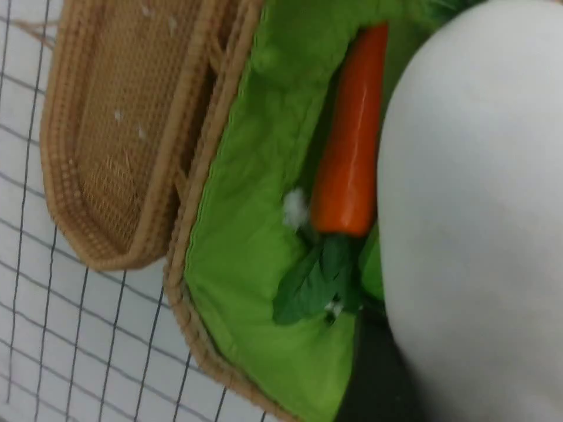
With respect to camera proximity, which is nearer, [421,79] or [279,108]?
[421,79]

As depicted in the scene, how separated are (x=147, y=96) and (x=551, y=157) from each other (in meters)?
0.311

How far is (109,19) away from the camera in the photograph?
0.372m

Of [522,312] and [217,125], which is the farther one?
[217,125]

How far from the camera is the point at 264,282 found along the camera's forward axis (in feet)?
1.077

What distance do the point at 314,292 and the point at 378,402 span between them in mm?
244

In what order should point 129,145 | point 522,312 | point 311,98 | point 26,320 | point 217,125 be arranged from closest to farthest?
point 522,312 < point 217,125 < point 311,98 < point 129,145 < point 26,320

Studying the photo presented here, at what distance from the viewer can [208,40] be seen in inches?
10.62

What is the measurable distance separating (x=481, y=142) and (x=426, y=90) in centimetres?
1.3

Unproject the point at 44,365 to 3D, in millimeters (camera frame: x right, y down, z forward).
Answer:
(-244, 159, 553)

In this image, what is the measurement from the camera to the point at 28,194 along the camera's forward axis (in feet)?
1.644

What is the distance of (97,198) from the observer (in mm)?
405

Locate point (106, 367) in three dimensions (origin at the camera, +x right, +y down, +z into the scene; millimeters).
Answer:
(-167, 150, 512)

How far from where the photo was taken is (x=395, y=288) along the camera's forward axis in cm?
9.4

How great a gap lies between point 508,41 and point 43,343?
56.2 centimetres

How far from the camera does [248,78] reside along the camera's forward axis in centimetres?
24.4

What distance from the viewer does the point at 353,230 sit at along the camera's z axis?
307mm

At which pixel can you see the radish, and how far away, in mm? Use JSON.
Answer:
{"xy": [520, 205], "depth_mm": 77}
